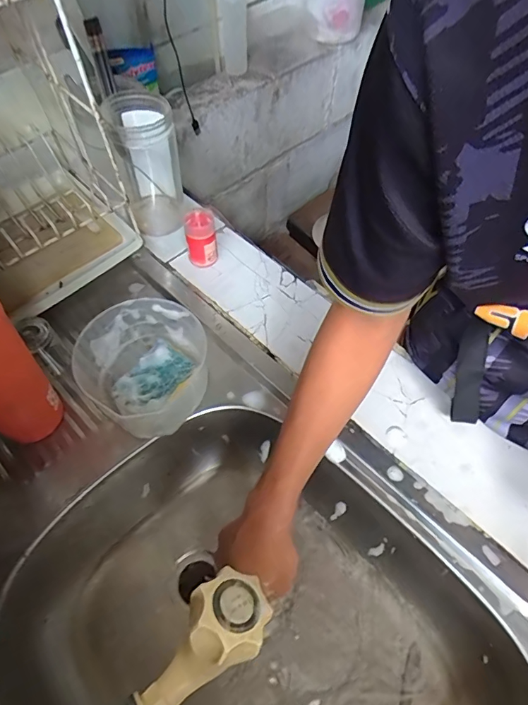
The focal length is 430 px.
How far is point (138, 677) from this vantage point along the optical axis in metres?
0.465

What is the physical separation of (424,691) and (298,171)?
1.169 metres

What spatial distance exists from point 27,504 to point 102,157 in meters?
0.503

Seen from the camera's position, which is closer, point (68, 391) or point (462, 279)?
point (462, 279)

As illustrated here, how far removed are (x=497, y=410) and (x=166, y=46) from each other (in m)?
0.927

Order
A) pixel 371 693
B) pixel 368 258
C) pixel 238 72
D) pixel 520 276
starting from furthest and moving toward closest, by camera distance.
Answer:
1. pixel 238 72
2. pixel 371 693
3. pixel 368 258
4. pixel 520 276

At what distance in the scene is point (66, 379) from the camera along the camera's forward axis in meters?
0.544

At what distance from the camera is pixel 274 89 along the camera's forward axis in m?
0.983

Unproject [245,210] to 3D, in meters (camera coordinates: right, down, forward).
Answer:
(-0.051, -0.389, 1.181)

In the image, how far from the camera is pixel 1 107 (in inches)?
24.99

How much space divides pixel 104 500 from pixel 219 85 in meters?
0.873

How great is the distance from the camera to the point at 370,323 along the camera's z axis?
382 mm

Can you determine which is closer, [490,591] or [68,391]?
[490,591]

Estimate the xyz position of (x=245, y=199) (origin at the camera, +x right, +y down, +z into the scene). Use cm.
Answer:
(-5.0, -40.9, 115.1)

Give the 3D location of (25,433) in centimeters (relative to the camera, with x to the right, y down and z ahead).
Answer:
(-25.5, 8.6, 45.9)

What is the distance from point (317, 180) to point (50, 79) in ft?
2.968

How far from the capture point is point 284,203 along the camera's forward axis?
1273mm

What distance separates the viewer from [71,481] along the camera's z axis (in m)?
0.468

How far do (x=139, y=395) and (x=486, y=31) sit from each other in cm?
43.3

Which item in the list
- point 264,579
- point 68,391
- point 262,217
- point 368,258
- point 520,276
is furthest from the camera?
point 262,217

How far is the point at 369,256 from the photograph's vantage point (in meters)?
0.292

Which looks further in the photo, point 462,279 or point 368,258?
point 368,258

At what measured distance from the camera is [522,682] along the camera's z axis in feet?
1.291
